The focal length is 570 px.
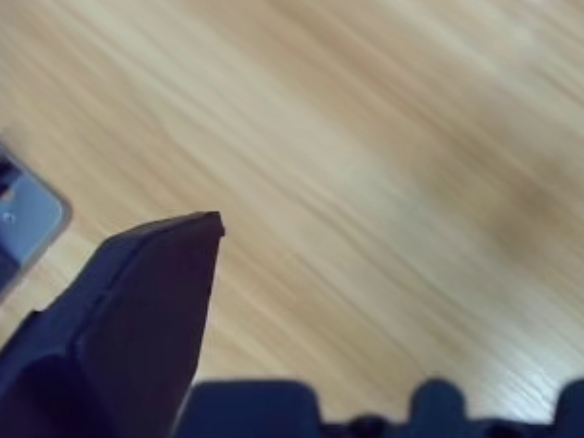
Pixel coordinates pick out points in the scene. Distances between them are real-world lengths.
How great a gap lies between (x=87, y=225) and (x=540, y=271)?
10.63 inches

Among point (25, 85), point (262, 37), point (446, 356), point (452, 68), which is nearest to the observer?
point (446, 356)

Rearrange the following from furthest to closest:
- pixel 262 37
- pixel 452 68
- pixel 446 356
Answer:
pixel 262 37
pixel 452 68
pixel 446 356

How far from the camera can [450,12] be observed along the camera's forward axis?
34.1 cm

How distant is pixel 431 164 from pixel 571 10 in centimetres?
12.6

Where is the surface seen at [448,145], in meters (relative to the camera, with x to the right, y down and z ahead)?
(0.090, -0.044, 0.326)

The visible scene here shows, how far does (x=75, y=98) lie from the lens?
0.400 meters

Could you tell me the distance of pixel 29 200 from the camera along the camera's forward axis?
0.386 m

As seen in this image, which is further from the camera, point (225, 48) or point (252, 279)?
point (225, 48)

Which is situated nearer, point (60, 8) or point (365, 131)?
point (365, 131)

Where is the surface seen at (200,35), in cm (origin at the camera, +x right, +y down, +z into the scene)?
(-5.4, -11.4, 38.4)

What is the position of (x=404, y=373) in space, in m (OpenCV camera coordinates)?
(0.061, 0.086, 0.310)

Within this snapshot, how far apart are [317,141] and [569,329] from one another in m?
0.183

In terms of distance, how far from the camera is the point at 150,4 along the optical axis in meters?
0.398

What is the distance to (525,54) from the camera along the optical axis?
32.2 centimetres

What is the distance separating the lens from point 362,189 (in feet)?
1.104

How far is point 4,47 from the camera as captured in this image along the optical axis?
422 millimetres

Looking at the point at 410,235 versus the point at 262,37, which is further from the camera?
the point at 262,37

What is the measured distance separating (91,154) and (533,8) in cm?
28.3

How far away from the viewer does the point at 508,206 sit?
12.17 inches

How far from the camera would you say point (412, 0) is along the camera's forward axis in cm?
34.9

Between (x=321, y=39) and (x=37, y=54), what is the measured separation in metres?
0.182

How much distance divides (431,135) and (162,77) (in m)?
0.171
